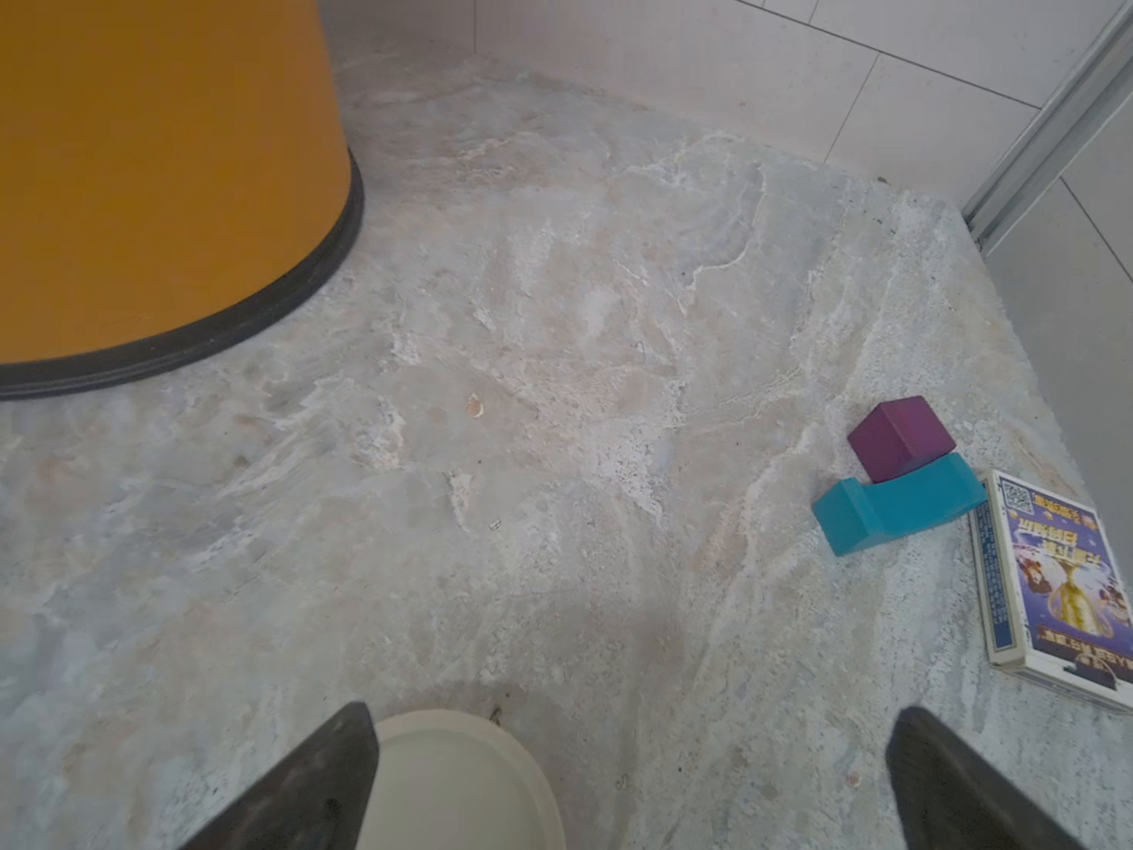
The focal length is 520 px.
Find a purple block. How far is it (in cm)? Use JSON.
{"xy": [900, 437], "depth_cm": 25.3}
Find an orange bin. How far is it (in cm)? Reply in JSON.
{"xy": [114, 139], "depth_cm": 16.6}
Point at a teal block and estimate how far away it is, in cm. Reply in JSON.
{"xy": [898, 505], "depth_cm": 24.6}
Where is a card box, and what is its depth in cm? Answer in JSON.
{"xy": [1062, 590], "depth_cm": 24.0}
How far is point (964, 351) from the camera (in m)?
0.36
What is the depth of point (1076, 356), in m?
0.33
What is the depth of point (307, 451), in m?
0.21
